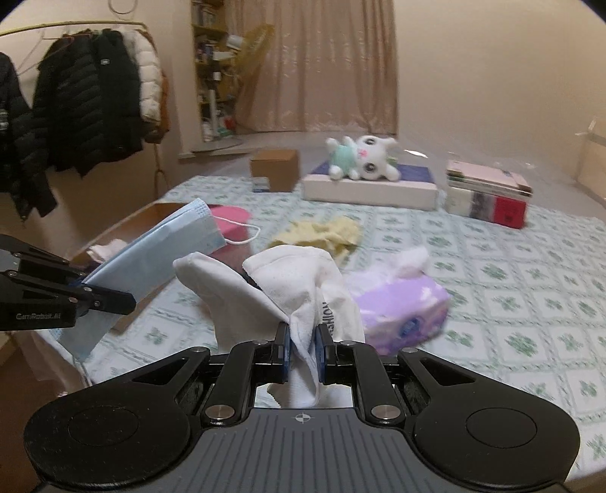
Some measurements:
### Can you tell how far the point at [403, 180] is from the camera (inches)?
27.5 in

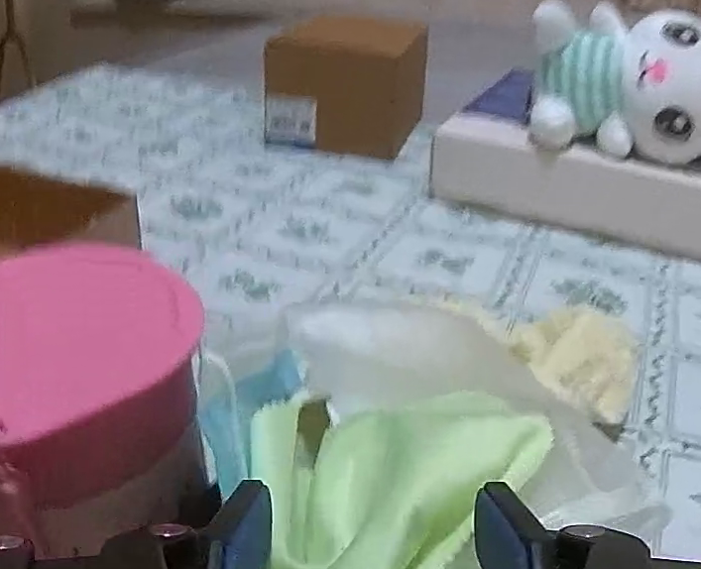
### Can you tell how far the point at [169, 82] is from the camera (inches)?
33.4 in

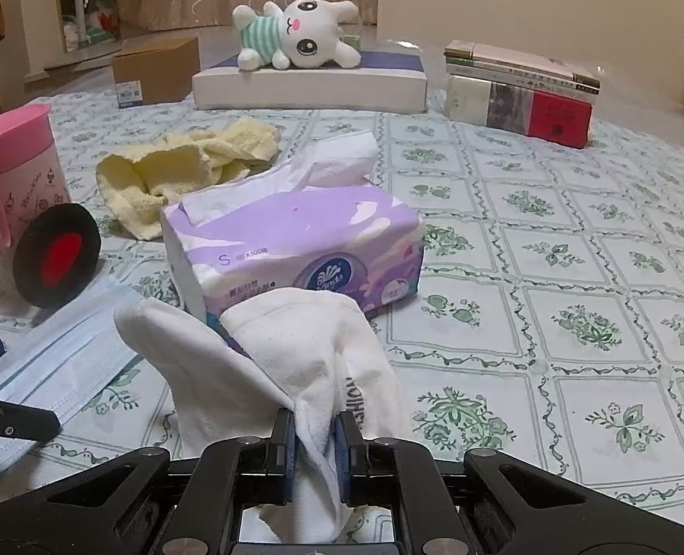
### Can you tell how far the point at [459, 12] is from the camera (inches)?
49.9 in

